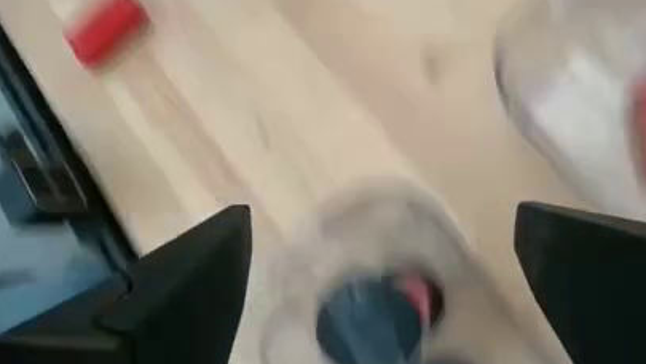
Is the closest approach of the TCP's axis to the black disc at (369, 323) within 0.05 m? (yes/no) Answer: no
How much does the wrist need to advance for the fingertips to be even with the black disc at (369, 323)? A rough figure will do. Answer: about 8 cm
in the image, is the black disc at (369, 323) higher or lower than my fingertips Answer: lower
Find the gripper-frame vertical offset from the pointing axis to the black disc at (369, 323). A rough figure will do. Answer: 9 cm down
